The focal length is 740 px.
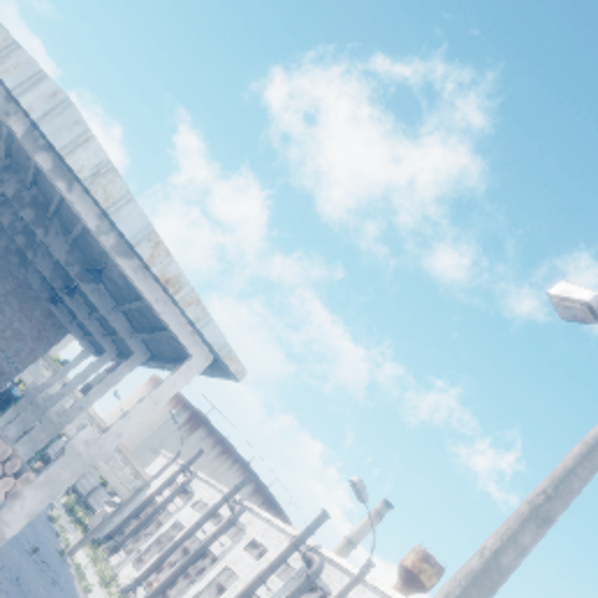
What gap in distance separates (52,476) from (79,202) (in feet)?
19.6

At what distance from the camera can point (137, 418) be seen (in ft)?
53.0

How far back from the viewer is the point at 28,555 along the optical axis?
101ft

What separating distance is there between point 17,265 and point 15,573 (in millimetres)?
14676

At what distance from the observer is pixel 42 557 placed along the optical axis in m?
33.6

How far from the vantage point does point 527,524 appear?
6.67 meters

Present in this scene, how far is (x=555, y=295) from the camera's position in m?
9.88

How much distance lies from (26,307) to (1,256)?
2.75 metres

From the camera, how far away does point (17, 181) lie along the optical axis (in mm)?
21955

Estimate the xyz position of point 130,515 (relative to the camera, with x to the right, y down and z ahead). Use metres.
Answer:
(-15.65, 19.74, 66.50)

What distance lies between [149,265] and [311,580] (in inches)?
1131

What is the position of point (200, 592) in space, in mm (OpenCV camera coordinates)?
(-6778, 19351, 48824)

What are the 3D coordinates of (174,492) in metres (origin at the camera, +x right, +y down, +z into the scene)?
(-11.18, 16.91, 64.26)

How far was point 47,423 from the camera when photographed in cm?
2194

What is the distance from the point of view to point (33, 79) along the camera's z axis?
15.3 meters

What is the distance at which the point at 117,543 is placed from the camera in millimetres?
62116
